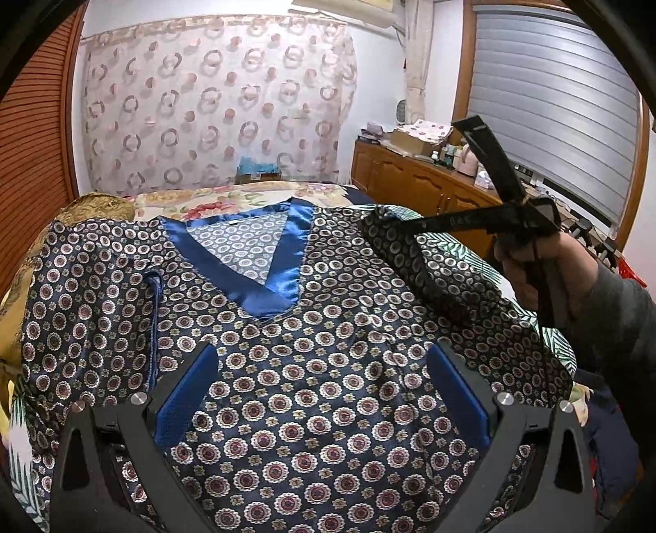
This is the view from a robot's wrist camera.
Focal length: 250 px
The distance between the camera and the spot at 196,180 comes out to 1.68 m.
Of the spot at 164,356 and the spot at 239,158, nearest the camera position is the spot at 164,356.
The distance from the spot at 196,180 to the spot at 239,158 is 0.38 m.
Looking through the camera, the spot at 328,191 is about 1.35 m away.
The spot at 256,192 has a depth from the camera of 1.21 m.
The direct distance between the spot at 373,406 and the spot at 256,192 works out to 1.22 m.
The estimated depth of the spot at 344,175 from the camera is 2.15 m.
